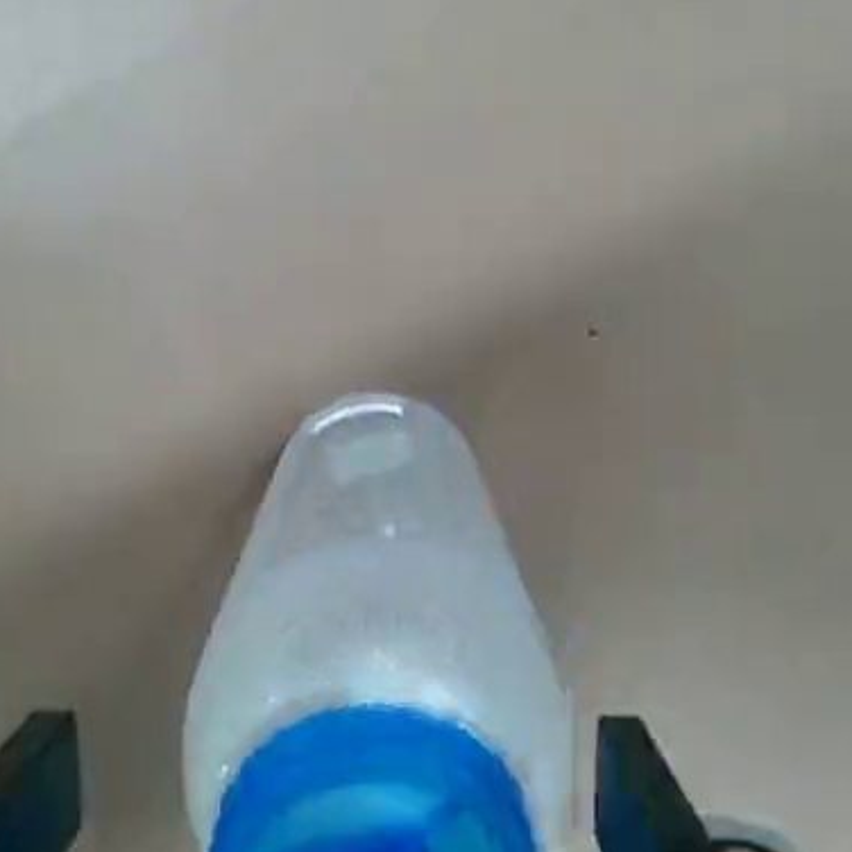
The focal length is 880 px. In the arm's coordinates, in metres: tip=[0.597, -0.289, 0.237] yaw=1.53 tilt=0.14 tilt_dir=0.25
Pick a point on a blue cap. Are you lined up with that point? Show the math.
Blue cap: at (372, 850)
Spot straight below the gripper: (342, 728)
Gap right in the image ≈ 0.005 m
Gap up in the image ≈ -0.010 m
Image right, in the arm's axes = (cos(yaw), sin(yaw)) = (cos(1.53), sin(1.53)) = (0.041, 0.999)
Image up, in the arm's axes = (-sin(yaw), cos(yaw)) = (-0.999, 0.041)
Move = gap right * image right + gap up * image up = 0.005 * (0.041, 0.999) + (-0.010) * (-0.999, 0.041) = (0.010, 0.005) m
Target = tip + move = (0.597, -0.289) + (0.010, 0.005) = (0.607, -0.284) m
Length of the move = sqrt(0.010^2 + 0.005^2) = 0.011 m
Lined up (within 0.02 m)? 0.011 < 0.02, so yes
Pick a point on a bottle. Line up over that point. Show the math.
Bottle: at (377, 726)
Spot straight below the gripper: (342, 728)
Gap right in the image ≈ 0.006 m
Gap up in the image ≈ 0.001 m
Image right, in the arm's axes = (cos(yaw), sin(yaw)) = (cos(1.53), sin(1.53)) = (0.041, 0.999)
Image up, in the arm's axes = (-sin(yaw), cos(yaw)) = (-0.999, 0.041)
Move = gap right * image right + gap up * image up = 0.006 * (0.041, 0.999) + 0.001 * (-0.999, 0.041) = (-0.001, 0.006) m
Target = tip + move = (0.597, -0.289) + (-0.001, 0.006) = (0.596, -0.283) m
Length of the move = sqrt((-0.001)^2 + 0.006^2) = 0.006 m
Lined up before moving (within 0.02 m)? 0.006 < 0.02, so yes
